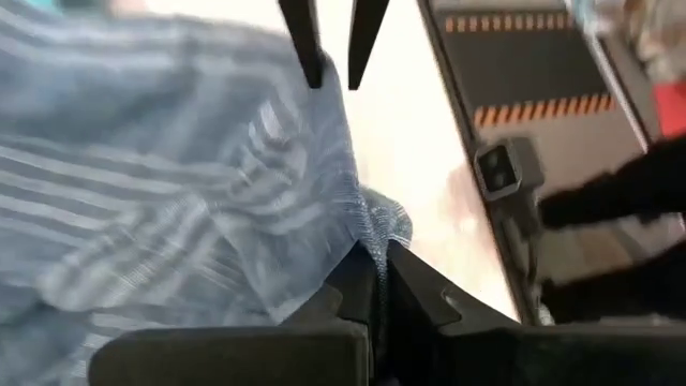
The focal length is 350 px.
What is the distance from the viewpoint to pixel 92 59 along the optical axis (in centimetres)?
21.9

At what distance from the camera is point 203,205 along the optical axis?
0.228 meters

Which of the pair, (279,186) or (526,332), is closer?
(526,332)

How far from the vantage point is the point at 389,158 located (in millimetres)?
300

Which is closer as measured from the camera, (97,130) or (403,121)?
(97,130)

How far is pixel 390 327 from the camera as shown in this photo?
0.091 metres

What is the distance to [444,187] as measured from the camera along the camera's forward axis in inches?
11.97

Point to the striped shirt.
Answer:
(363, 232)

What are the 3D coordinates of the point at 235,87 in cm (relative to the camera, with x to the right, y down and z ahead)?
(-7.7, -7.6, 24.2)

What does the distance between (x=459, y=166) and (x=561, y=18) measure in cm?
185.9

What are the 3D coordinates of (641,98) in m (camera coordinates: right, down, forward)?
(1.413, -0.471, 1.641)

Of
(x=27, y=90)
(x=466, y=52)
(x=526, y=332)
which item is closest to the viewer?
(x=526, y=332)

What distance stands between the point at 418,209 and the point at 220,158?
161mm

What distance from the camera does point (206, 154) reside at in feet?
0.780

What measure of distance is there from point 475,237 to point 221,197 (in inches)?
8.17

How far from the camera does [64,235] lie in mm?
208

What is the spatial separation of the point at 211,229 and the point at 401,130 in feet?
0.594

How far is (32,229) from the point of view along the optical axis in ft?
0.672
